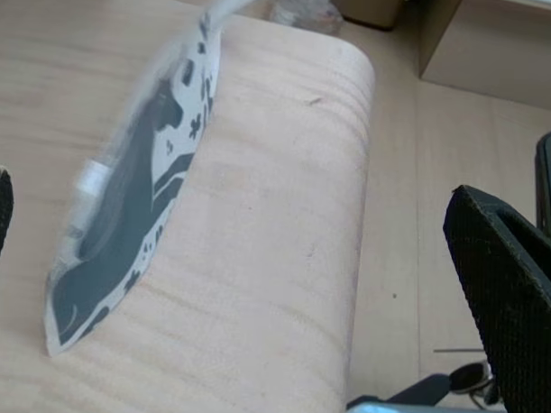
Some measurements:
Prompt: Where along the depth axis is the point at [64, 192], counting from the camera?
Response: 291 millimetres

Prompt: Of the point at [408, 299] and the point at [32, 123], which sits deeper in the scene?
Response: the point at [408, 299]

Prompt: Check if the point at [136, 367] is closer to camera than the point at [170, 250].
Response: yes

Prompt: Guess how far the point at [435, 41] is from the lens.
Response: 1542 millimetres

